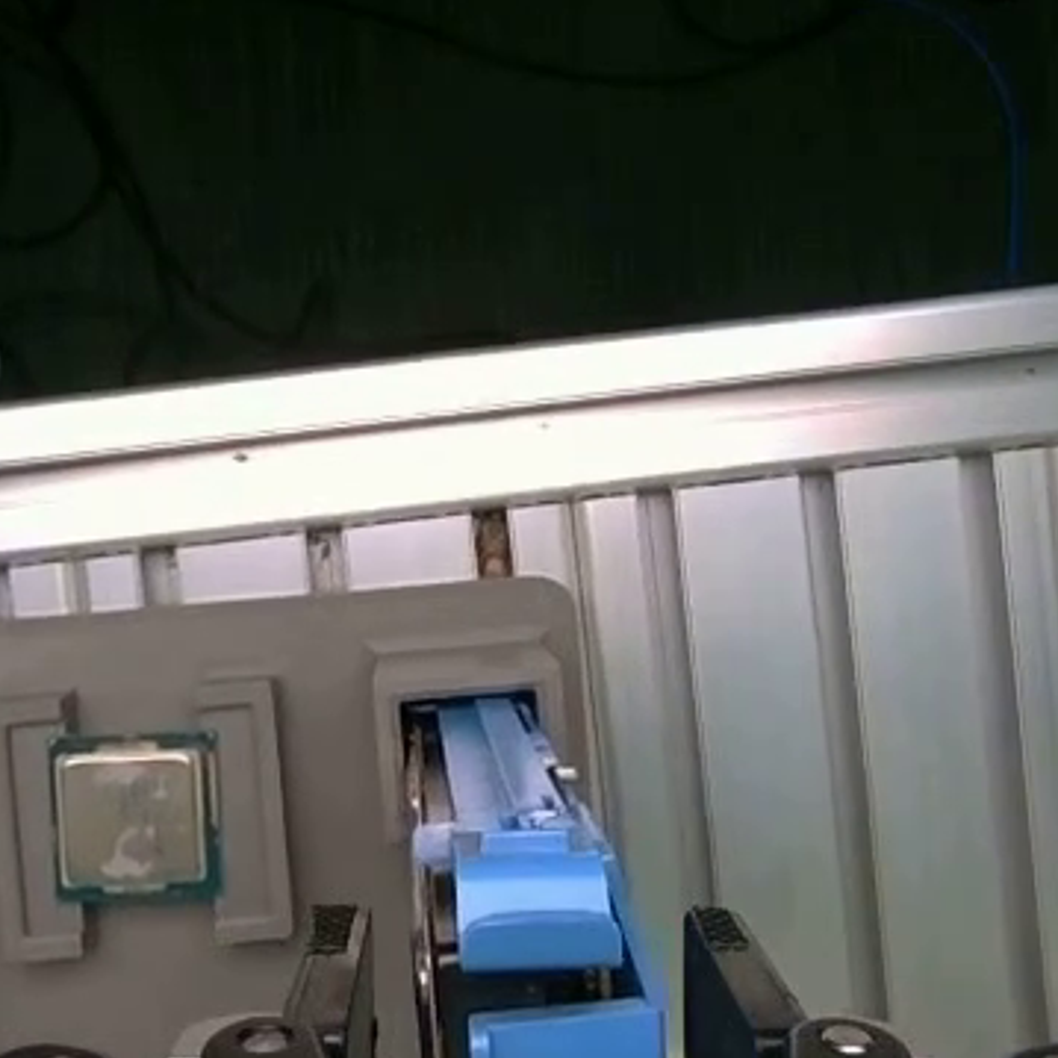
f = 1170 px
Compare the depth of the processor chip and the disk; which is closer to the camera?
The disk
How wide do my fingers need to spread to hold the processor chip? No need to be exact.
Approximately 4 cm
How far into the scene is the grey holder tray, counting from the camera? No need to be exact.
Approximately 27 cm
